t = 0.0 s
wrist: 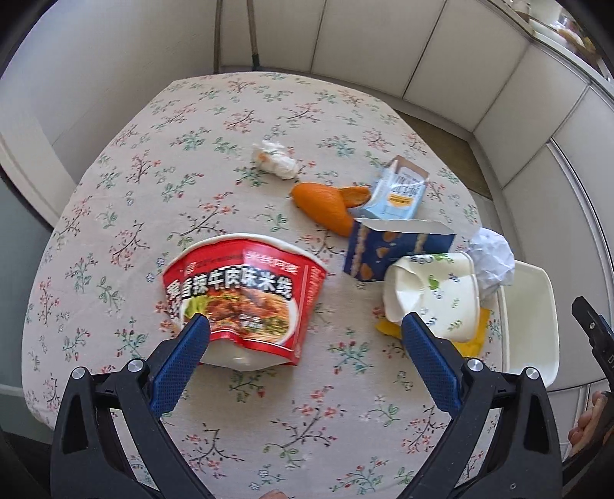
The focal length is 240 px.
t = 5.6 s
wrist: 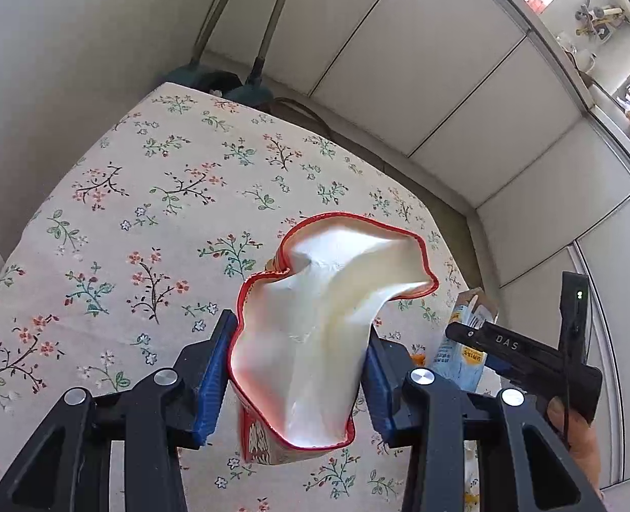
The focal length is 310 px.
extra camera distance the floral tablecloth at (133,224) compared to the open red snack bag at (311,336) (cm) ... 13
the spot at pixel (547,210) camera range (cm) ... 85
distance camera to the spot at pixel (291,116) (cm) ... 90
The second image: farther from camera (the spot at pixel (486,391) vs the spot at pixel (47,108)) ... spot at pixel (486,391)
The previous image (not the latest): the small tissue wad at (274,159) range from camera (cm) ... 24
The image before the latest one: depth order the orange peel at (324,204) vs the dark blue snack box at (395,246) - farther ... orange peel
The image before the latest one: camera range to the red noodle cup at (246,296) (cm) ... 15
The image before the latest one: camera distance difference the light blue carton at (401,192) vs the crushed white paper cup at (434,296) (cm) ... 7
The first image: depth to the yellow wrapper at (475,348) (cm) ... 19
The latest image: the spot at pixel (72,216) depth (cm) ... 20
